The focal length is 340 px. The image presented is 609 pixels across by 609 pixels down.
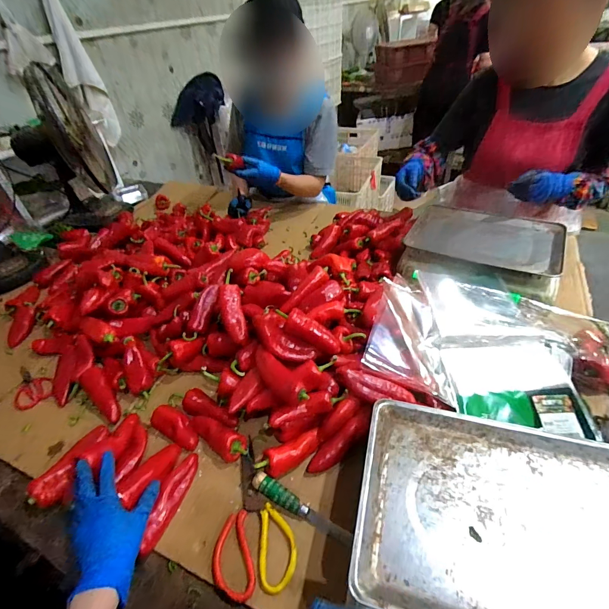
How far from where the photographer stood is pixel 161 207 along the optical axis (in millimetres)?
1374

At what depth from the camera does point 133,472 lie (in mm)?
551

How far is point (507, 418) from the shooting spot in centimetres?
58.6

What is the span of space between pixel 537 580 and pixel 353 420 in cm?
28.5

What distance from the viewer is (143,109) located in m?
1.903

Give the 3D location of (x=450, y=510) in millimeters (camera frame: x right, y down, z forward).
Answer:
(180, 255, 428)

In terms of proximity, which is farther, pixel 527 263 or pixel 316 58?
pixel 316 58

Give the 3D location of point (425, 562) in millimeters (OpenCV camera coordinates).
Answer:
(137, 293, 393)

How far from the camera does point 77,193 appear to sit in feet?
4.254

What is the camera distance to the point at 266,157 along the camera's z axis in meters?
1.202

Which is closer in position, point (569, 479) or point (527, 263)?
point (569, 479)

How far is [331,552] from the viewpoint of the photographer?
49.2 centimetres

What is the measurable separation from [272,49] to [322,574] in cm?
137.5

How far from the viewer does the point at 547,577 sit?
1.240 ft

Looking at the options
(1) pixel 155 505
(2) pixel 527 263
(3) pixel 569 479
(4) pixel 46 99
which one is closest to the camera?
(3) pixel 569 479

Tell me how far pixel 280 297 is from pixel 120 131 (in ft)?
5.384

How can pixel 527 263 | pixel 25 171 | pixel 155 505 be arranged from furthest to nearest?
pixel 25 171 > pixel 527 263 > pixel 155 505

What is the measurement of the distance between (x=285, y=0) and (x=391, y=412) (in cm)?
123.5

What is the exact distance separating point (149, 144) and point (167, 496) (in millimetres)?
2044

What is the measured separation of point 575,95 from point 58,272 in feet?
5.103

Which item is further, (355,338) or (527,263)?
(527,263)

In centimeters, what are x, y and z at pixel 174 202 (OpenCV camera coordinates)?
(-55.2, -43.0, 142.2)

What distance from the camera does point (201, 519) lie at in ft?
1.757
